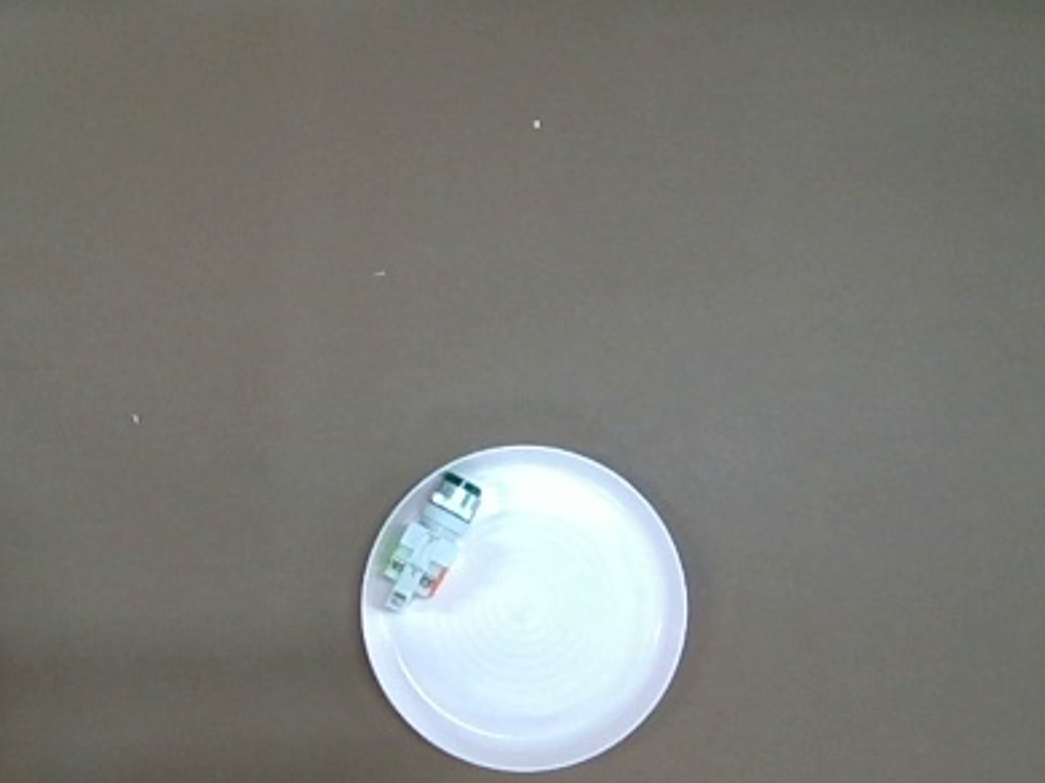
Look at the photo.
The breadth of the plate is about 18.4 cm.
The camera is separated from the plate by 59.7 cm.
